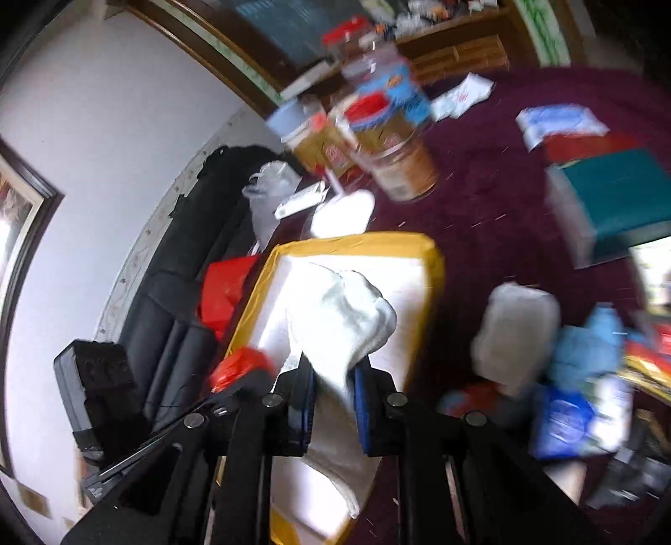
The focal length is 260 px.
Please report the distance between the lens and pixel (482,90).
304 millimeters
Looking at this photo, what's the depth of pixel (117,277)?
995 millimeters
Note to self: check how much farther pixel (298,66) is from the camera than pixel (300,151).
730 millimeters
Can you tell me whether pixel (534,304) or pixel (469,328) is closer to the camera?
pixel (534,304)
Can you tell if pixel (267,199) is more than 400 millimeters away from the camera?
yes
